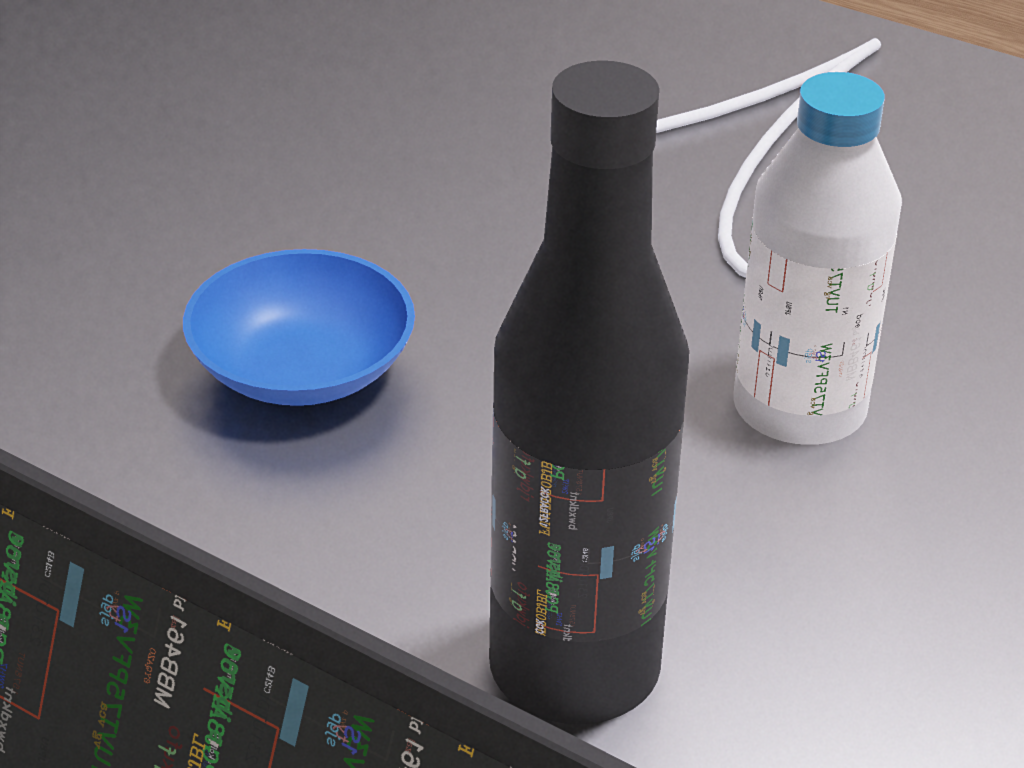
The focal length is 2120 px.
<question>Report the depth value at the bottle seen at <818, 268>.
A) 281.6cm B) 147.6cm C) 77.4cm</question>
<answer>C</answer>
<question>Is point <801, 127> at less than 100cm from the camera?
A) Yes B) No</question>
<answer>A</answer>
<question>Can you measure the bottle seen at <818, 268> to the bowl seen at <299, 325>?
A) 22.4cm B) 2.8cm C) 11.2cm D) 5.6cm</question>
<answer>A</answer>
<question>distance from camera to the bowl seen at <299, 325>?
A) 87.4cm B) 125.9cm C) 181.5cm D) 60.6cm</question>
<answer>A</answer>
